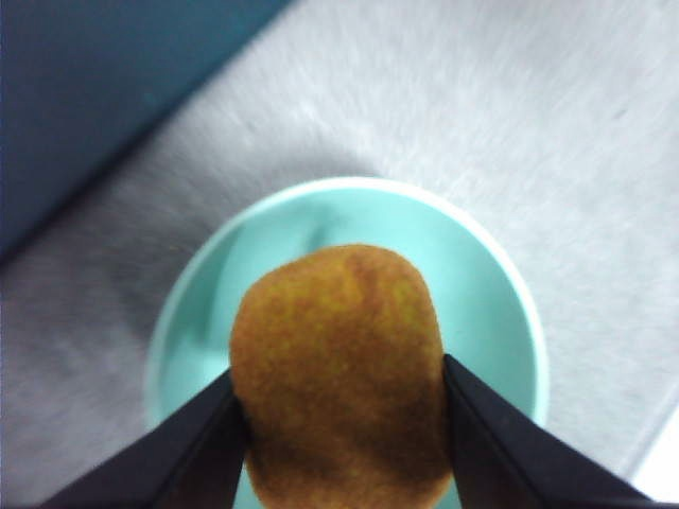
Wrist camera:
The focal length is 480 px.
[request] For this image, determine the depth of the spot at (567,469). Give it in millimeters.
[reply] 73 millimeters.
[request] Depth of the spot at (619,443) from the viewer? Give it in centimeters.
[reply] 21.9 centimeters.
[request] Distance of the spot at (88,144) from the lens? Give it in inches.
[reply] 7.4 inches.
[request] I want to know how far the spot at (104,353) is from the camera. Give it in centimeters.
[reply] 18.4 centimeters.
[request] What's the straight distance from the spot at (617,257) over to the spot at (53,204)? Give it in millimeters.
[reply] 245 millimeters.
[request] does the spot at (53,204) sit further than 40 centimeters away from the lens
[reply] No.
